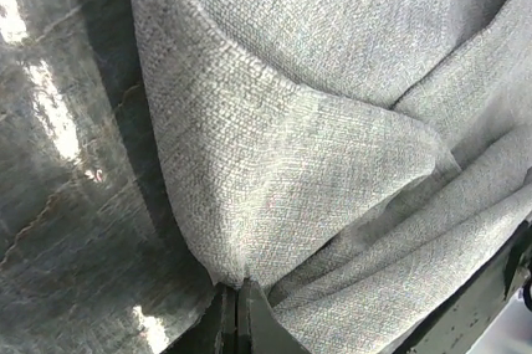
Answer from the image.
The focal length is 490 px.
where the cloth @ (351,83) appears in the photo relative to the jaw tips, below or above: above
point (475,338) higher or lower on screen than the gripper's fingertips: lower
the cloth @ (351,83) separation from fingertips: 3 inches
